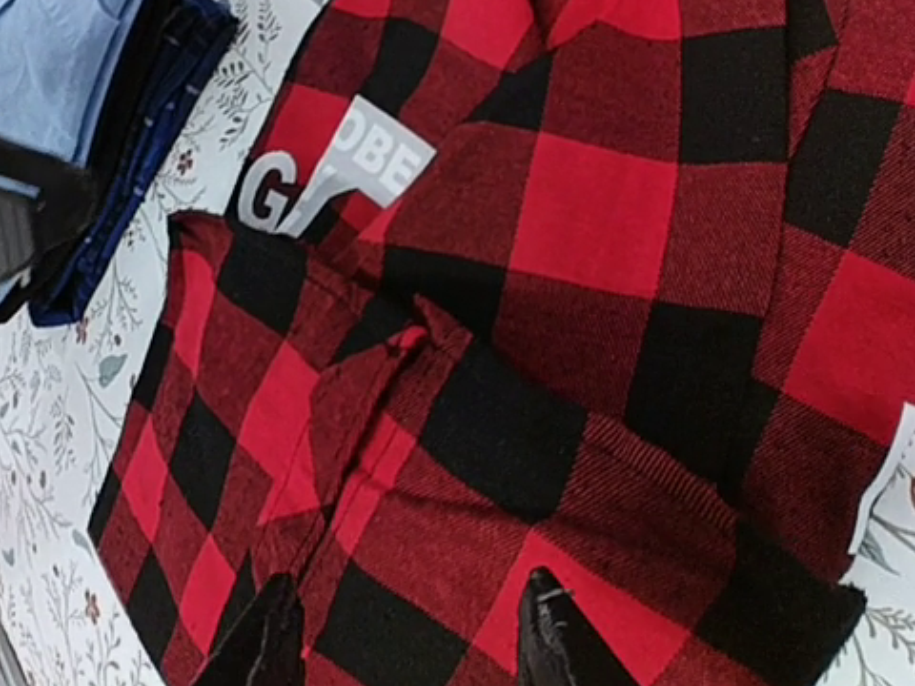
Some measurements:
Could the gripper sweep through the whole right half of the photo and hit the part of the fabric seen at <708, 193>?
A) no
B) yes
B)
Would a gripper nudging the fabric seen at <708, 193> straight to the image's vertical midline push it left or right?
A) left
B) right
A)
